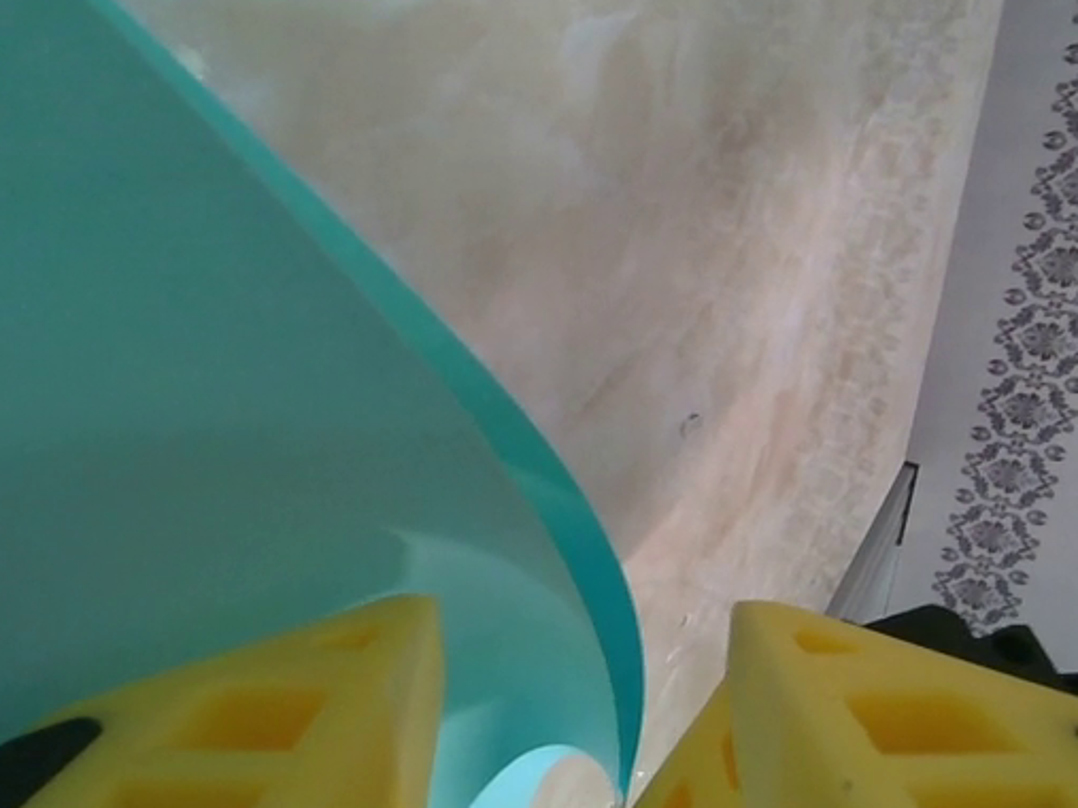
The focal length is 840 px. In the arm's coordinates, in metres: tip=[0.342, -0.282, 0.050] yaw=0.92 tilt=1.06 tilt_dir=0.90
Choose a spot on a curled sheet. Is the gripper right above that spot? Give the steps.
Curled sheet: pixel (203, 432)
Where the gripper would land: (418, 563)
Gap right in the picture ≈ -0.021 m
Gap up in the picture ≈ 0.031 m
Picture right, in the arm's axes = (cos(yaw), sin(yaw)) = (cos(0.92), sin(0.92)) = (0.606, 0.796)
Picture up, in the arm's axes = (-sin(yaw), cos(yaw)) = (-0.796, 0.606)
Move = gap right × picture right + gap up × picture up = -0.021 × (0.606, 0.796) + 0.031 × (-0.796, 0.606) = (-0.037, 0.002) m
Goal = tip + move = (0.342, -0.282) + (-0.037, 0.002) = (0.305, -0.280) m
Length of the move = √((-0.037)² + 0.002²) = 0.037 m
Lined up (within 0.02 m)? 0.037 ≥ 0.02, so no
